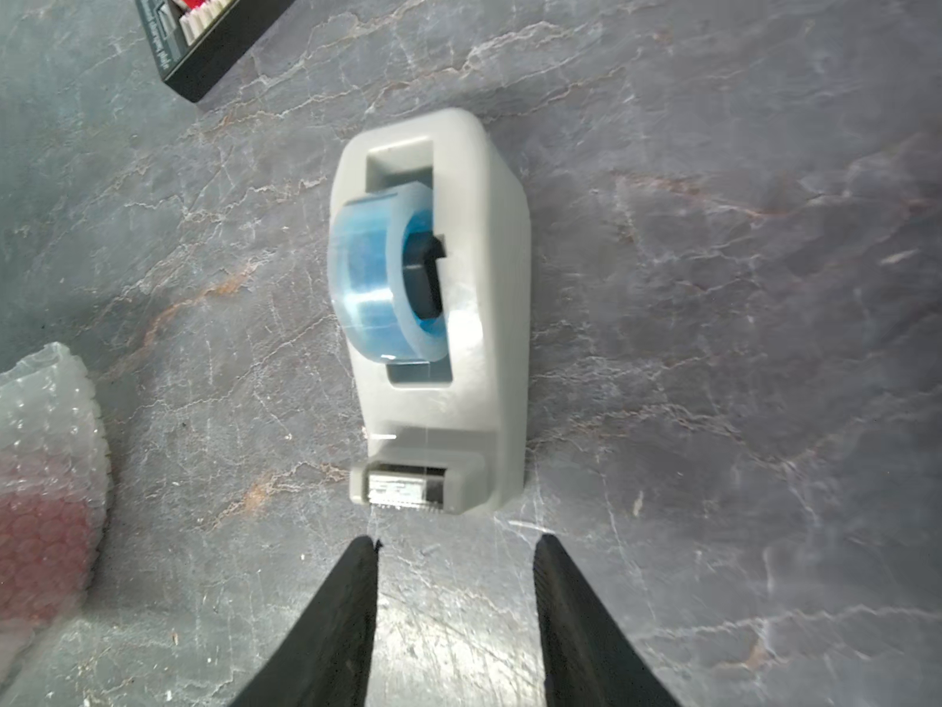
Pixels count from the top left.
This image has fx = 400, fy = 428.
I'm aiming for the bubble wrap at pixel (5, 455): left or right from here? left
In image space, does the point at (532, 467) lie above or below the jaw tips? above
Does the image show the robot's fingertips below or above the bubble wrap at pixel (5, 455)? below
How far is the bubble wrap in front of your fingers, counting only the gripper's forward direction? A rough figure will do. 6 cm
